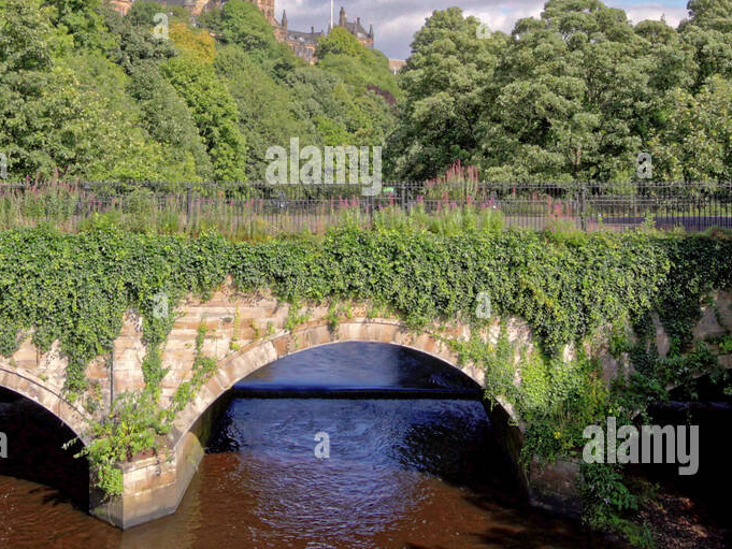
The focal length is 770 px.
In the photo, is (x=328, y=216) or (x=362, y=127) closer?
(x=328, y=216)

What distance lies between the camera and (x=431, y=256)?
13.4 m

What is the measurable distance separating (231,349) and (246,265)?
1521 millimetres

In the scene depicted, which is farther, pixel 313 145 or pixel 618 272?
pixel 313 145

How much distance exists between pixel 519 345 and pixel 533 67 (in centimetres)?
1305

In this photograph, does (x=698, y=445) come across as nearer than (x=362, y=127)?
Yes

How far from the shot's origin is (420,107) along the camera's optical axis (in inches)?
1063

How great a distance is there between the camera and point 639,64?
2352cm

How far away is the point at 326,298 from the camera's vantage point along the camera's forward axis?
13.6 m

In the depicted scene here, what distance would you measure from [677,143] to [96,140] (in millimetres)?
16666

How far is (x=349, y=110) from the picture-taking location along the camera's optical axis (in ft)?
242

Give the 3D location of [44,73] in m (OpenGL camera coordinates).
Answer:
(-8.27, 5.16, -18.98)

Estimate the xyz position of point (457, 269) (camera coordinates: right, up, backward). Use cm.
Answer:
(157, 11, -1340)

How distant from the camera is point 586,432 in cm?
1361

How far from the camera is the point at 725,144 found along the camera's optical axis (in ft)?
69.5

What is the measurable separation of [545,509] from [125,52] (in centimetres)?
3460

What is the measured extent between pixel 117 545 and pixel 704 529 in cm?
1017

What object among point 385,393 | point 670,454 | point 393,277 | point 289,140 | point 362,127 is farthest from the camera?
point 362,127

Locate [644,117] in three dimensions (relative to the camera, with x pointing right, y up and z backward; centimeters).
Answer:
(861, 489, -2398)

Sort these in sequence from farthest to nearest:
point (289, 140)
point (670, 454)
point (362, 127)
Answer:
point (362, 127) > point (289, 140) > point (670, 454)

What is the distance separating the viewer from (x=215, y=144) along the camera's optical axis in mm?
46056

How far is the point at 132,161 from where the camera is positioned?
84.6 feet

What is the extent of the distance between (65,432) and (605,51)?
1890cm
